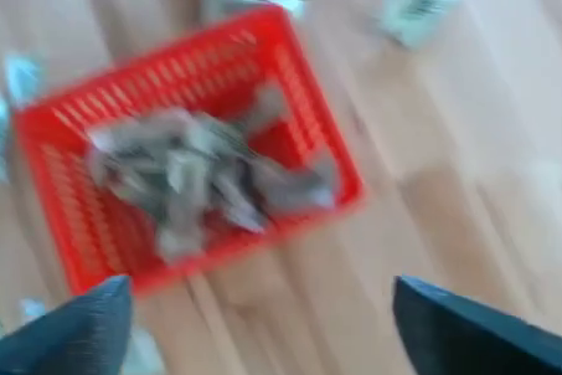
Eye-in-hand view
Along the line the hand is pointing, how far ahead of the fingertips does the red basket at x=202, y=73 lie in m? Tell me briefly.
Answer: The red basket is 0.151 m ahead.
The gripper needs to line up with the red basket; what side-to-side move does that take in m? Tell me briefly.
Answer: Probably 0.026 m left.
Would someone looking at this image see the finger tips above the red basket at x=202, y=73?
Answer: No.
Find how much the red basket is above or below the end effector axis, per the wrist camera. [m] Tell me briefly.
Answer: About 0.054 m up.
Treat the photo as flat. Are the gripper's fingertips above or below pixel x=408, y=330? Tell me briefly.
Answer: The gripper's fingertips appear above pixel x=408, y=330 in the photo.
